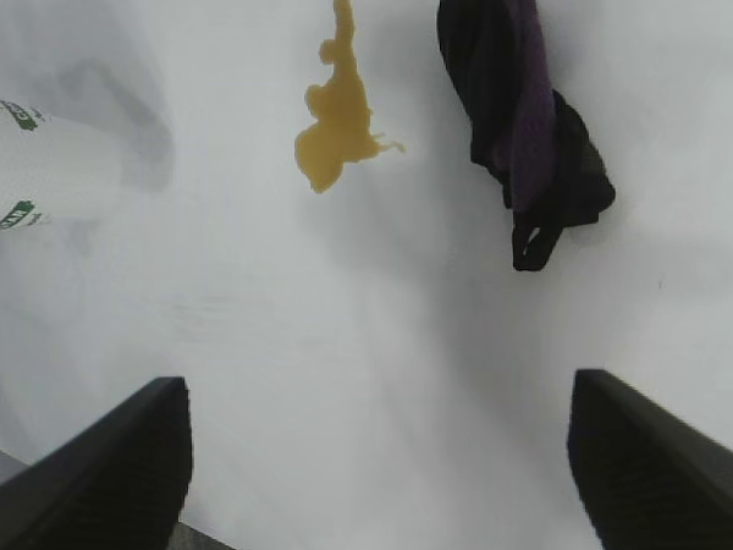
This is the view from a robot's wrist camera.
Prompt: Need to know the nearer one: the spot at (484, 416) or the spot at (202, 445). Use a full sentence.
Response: In the comparison between the spot at (484, 416) and the spot at (202, 445), the closer to the camera is the spot at (484, 416).

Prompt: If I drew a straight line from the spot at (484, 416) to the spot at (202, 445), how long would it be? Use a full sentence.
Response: Going straight from the spot at (484, 416) to the spot at (202, 445) covers 23.2 cm.

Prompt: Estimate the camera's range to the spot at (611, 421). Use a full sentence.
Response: Seen from the camera, the spot at (611, 421) lies at a depth of 10.4 cm.

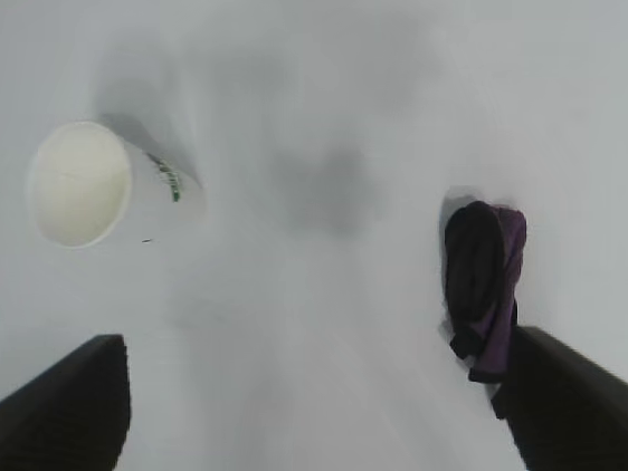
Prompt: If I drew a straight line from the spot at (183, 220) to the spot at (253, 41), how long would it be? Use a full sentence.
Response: Going straight from the spot at (183, 220) to the spot at (253, 41) covers 15.3 cm.

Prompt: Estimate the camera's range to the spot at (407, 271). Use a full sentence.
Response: Seen from the camera, the spot at (407, 271) lies at a depth of 40.2 cm.

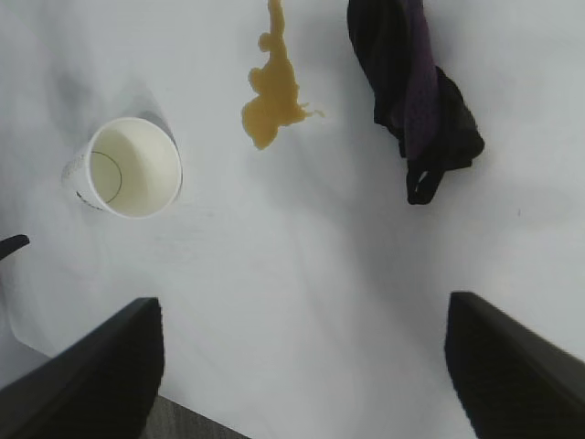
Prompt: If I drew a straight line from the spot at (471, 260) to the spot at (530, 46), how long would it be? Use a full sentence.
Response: Going straight from the spot at (471, 260) to the spot at (530, 46) covers 12.0 cm.

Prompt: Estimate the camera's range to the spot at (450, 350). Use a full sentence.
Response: Seen from the camera, the spot at (450, 350) lies at a depth of 12.0 cm.

